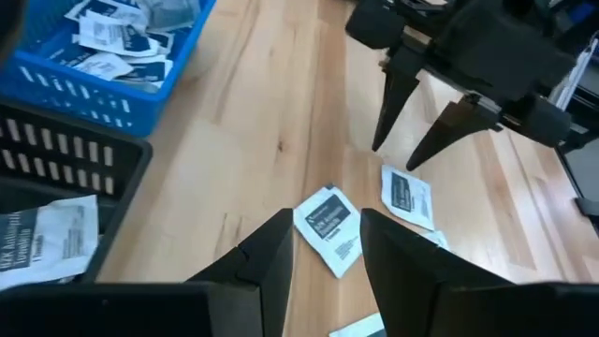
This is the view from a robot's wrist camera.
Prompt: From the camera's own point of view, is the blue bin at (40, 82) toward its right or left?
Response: left

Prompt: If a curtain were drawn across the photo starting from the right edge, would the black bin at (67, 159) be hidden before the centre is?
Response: no

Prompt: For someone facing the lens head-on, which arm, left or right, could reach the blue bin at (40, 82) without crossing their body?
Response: right

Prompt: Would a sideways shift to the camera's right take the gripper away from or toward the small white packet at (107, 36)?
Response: away from

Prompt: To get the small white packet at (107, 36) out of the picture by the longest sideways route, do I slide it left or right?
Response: right

